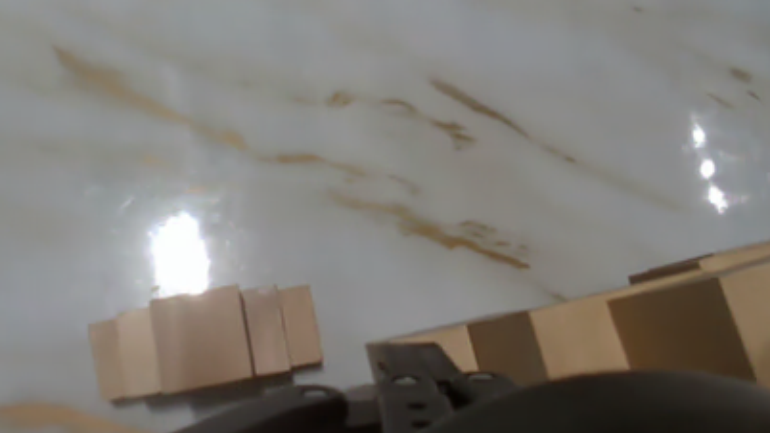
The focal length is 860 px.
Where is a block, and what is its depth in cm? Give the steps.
Location: (198, 319)
Edges: (192, 296), (209, 385)
Apparent size = sqrt((209 - 192)**2 + (385 - 296)**2) = 91 px
Real size ~ 2.8 cm
Distance from the camera = focal length * real size / apparent size = 860 * 2.8 / 91 = 26.5 cm
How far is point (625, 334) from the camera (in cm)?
24.9
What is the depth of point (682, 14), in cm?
40.6
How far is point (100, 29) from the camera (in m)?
0.393
